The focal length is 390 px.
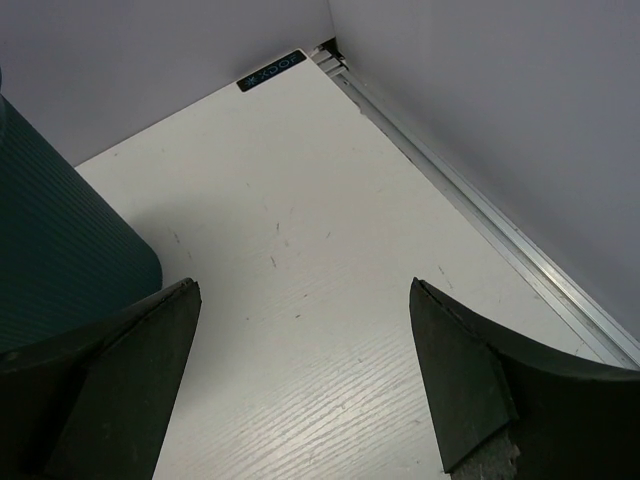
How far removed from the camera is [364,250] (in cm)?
39.4

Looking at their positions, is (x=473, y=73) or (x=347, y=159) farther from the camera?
(x=347, y=159)

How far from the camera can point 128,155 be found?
0.565m

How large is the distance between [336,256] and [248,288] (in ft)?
0.316

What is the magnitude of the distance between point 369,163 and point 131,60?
348 mm

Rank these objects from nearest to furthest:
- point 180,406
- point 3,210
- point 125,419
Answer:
point 125,419
point 3,210
point 180,406

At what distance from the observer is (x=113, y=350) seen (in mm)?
88

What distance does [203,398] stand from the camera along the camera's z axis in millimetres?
356

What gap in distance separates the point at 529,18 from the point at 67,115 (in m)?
0.554

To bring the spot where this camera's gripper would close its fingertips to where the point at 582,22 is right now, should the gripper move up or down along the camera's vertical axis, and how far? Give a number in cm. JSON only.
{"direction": "up", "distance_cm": 15.8}

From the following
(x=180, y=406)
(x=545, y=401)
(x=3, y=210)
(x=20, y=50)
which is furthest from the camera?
(x=20, y=50)

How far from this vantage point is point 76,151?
0.567 metres

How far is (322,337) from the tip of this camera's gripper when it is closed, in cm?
22.0

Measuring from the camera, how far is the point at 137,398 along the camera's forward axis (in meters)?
0.101

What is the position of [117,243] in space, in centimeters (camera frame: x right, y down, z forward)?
(-18.0, -0.2, 34.5)

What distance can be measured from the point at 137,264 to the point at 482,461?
0.363 metres

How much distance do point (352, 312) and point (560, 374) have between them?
0.996 feet

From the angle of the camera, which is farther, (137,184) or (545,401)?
(137,184)

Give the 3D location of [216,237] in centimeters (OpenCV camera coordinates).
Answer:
(-11.9, -1.0, 44.9)

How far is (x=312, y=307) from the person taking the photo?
0.376m

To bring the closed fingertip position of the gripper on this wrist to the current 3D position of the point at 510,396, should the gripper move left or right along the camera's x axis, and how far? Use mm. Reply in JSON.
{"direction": "right", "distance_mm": 42}

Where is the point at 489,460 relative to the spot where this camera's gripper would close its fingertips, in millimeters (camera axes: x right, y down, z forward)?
(42, 29, -67)

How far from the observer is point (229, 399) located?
34.9 cm

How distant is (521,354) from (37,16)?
0.585 metres

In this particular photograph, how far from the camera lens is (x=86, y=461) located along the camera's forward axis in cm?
8.0

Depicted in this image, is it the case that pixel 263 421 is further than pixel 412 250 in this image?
No

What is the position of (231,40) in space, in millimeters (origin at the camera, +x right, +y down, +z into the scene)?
(-127, -293, 554)
